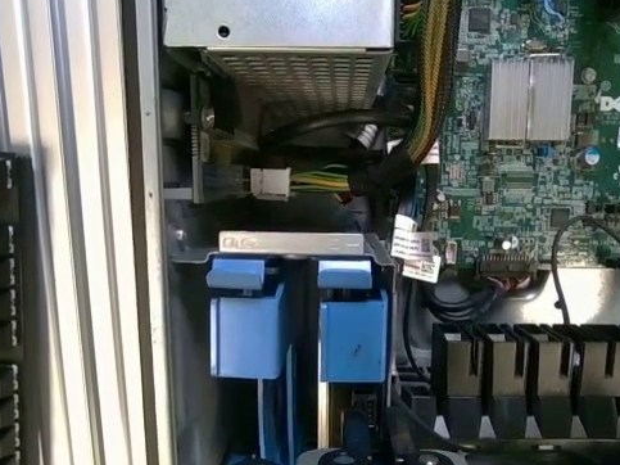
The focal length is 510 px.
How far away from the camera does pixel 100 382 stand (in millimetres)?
339

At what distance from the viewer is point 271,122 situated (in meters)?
0.232

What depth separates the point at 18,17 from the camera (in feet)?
1.039

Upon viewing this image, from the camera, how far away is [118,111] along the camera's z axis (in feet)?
1.050

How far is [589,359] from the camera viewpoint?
8.49 inches

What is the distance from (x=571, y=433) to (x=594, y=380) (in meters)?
0.026

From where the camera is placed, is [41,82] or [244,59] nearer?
[244,59]

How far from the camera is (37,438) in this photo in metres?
0.331

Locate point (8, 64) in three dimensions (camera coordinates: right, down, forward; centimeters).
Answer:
(-18.2, -10.1, 31.9)

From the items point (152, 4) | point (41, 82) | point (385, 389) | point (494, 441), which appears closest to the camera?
point (152, 4)

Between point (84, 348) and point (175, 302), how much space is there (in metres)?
0.220

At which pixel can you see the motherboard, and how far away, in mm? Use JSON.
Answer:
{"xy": [569, 120], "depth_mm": 270}

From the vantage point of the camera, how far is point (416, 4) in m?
0.249

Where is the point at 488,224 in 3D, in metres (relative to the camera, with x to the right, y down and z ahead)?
(0.103, -0.005, 0.287)

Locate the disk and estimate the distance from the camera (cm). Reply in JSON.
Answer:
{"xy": [353, 338], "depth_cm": 15.7}

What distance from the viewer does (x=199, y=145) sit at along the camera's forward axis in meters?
0.170

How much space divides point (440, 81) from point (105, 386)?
28.5 cm

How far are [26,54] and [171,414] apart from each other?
0.266 m

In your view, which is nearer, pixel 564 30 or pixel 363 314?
pixel 363 314
